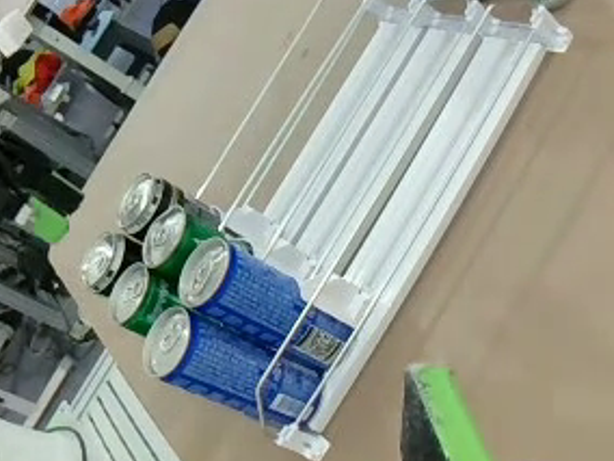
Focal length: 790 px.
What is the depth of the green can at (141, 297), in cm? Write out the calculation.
Actual size: about 4.6 cm
Endpoints: (118, 321), (159, 280)
Apparent size = sqrt((159 - 118)^2 + (321 - 280)^2) = 58 px
Distance from the camera = focal length * actual size / apparent size = 790 * 4.6 / 58 = 62.7 cm
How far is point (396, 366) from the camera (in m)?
0.552
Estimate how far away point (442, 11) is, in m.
0.713
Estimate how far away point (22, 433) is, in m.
1.045
